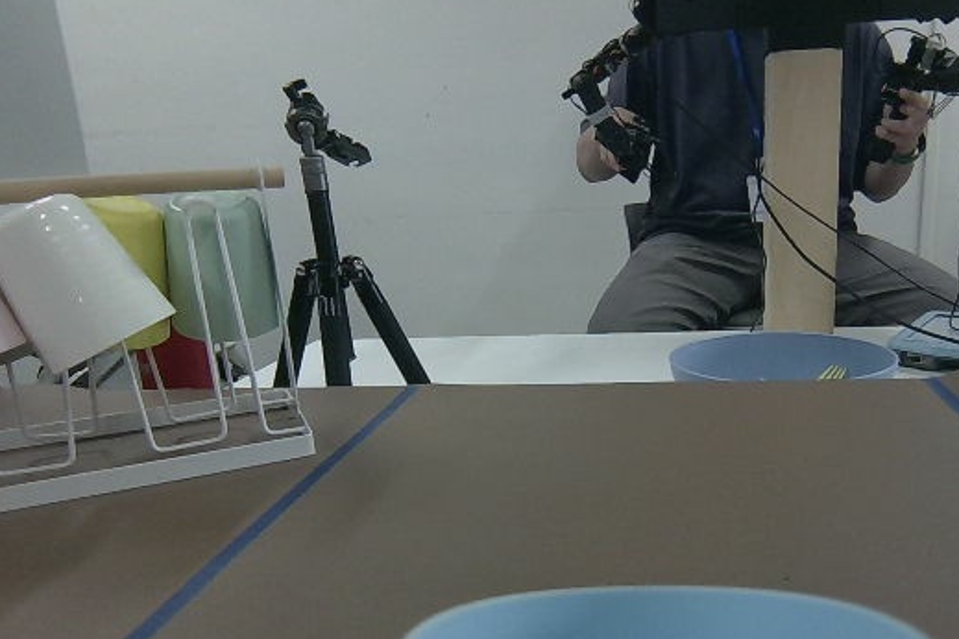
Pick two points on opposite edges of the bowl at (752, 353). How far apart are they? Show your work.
Actual size ≈ 19.9 cm
Edge pixels: (669, 358), (895, 354)
Apparent size = √((895 - 669)² + (358 - 354)²) = 226 px
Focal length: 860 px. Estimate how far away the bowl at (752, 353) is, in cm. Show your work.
Depth = focal length × actual size / apparent size = 860 × 19.9 / 226 = 75.7 cm
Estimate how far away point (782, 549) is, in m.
0.391
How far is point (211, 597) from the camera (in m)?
0.370
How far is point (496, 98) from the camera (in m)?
2.380
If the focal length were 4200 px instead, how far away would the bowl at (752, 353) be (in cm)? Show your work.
Depth = focal length × actual size / apparent size = 4200 × 19.9 / 226 = 369.8 cm
